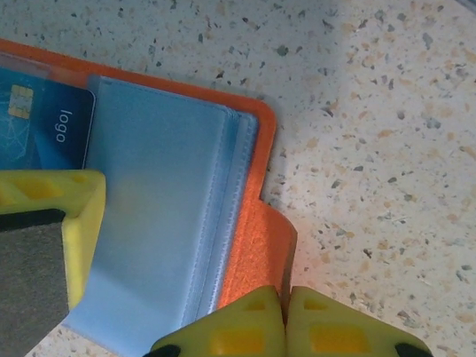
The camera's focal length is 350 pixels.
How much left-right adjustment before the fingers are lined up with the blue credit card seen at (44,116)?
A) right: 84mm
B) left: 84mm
B
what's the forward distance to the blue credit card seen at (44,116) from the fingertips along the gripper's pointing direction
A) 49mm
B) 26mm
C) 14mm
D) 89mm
A
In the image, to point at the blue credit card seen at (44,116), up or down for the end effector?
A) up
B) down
A
